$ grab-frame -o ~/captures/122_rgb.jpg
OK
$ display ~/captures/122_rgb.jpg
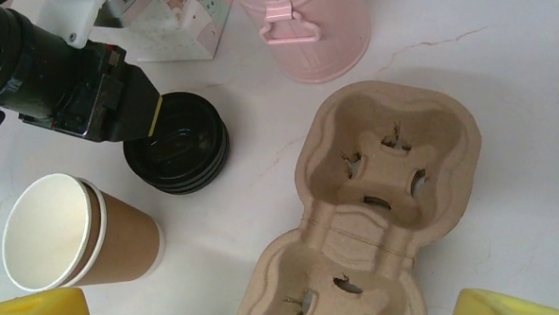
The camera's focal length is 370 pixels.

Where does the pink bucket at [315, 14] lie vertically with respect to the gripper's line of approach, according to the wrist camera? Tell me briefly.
Approximately 2.2 in up.
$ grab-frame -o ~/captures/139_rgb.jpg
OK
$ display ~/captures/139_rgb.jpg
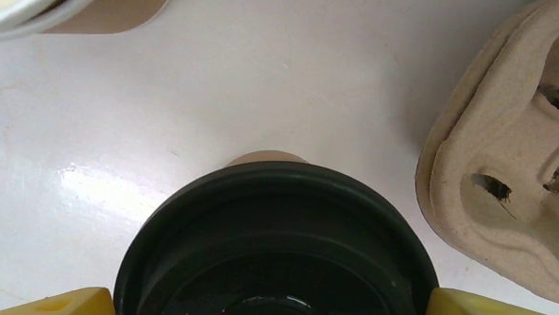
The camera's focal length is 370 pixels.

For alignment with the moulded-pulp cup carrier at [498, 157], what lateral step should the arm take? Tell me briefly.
My estimate is 4.2 in to the right.
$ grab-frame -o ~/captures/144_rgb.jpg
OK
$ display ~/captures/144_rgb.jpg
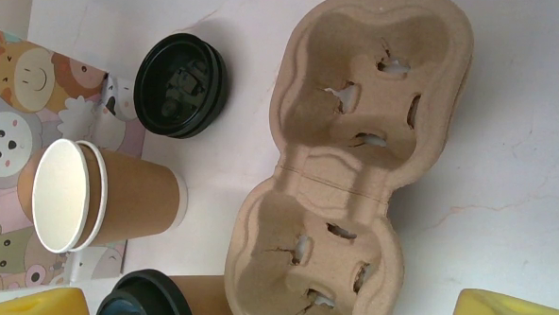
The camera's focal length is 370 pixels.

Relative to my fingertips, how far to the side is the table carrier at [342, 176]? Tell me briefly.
That's 1.5 in to the right.
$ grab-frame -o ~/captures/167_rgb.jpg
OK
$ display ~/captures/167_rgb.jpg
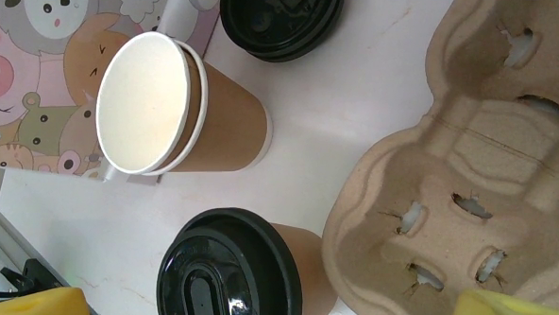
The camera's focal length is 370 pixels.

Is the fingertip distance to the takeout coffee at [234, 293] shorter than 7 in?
Yep.
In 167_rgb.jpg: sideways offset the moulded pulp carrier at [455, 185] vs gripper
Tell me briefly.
It comes to 3.9 in to the right.
